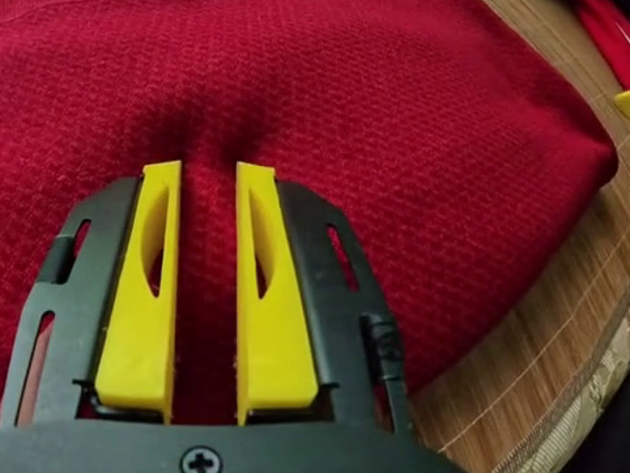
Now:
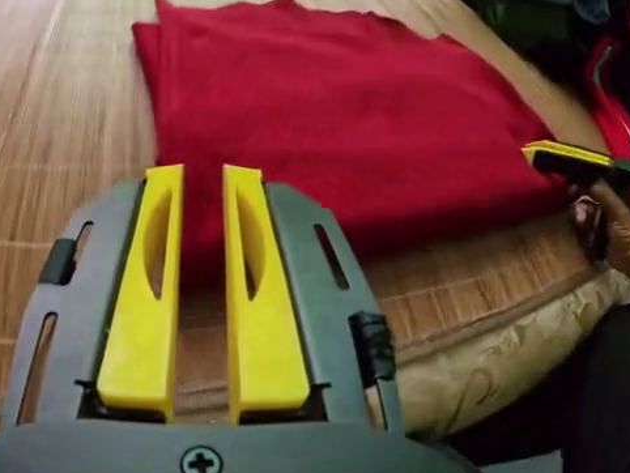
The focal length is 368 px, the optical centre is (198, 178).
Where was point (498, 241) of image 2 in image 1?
[482, 351]
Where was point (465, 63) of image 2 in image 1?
out of view
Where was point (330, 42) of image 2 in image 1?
[124, 8]
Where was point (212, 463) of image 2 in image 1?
on the gripper
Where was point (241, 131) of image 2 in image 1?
out of view
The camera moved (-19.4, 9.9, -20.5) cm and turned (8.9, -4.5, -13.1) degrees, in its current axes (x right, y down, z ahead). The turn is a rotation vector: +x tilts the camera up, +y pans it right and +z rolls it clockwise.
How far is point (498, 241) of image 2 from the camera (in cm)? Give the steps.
Match in image 1: (482, 351)
Lens distortion: too large to triangulate
Depth ≈ 34.6 cm
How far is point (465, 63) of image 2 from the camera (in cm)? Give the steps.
Match in image 1: out of view, so can't triangulate
Depth ≈ 54.4 cm
